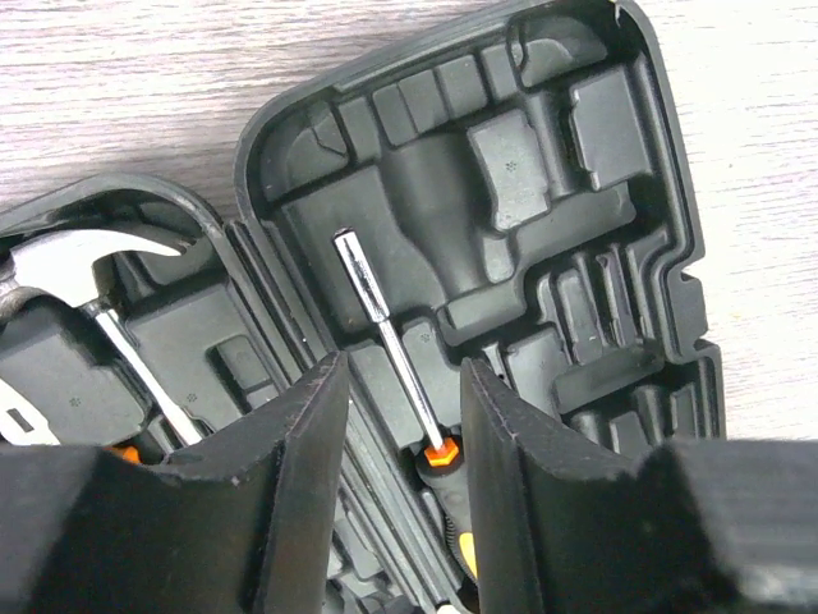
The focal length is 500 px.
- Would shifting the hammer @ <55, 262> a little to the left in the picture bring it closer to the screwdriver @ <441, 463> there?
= no
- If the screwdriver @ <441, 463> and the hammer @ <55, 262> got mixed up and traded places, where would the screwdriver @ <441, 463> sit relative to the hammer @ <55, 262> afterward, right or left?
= left
